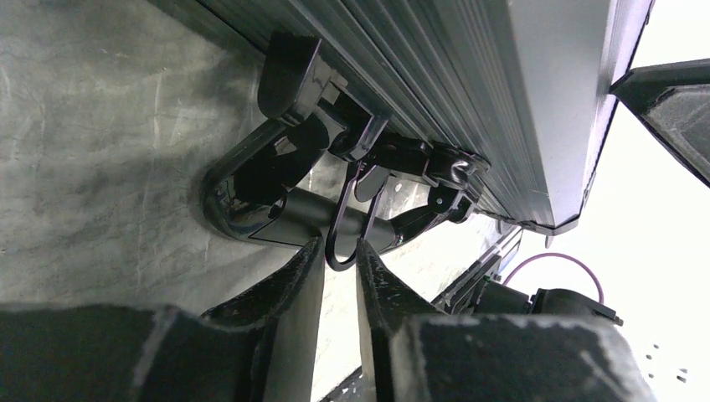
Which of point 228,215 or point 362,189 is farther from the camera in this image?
point 362,189

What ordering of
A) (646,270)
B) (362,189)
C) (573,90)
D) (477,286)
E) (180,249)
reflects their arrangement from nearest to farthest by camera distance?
(573,90), (180,249), (362,189), (477,286), (646,270)

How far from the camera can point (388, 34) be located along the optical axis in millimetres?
69

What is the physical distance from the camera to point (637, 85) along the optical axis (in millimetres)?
157

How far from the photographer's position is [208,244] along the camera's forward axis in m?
0.130

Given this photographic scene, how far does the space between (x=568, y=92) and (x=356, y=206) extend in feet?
0.364

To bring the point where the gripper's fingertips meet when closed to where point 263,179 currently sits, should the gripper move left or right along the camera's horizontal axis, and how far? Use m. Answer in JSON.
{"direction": "left", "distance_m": 0.020}

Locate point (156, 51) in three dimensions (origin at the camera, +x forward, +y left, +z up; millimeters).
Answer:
(98, 54, 42)

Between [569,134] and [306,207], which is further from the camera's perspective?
[306,207]

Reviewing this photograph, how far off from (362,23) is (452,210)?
13.5cm

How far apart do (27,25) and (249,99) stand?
0.060 meters

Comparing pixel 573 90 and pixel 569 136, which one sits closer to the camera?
pixel 573 90

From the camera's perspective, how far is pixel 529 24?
54 mm

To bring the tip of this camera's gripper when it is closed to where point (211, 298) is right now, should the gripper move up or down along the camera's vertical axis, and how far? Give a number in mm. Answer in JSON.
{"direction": "down", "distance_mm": 19}

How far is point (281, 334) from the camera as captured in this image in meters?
0.060

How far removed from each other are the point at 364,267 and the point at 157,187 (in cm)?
6.7

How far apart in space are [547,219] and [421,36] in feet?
0.583

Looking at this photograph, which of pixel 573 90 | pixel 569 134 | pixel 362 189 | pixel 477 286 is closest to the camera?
pixel 573 90

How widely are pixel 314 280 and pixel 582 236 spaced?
2.229 ft

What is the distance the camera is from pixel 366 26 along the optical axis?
0.068 metres

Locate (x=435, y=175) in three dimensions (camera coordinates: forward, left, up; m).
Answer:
(0.134, -0.030, 0.010)

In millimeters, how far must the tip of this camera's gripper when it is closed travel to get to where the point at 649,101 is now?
146

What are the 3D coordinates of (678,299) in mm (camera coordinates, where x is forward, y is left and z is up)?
(572, -520, -154)

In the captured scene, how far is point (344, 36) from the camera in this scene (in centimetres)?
7.5

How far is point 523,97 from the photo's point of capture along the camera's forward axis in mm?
74

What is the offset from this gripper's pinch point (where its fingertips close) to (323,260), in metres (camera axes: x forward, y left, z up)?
(-0.016, 0.005, -0.004)

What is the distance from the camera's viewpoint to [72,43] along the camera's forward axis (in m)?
0.083
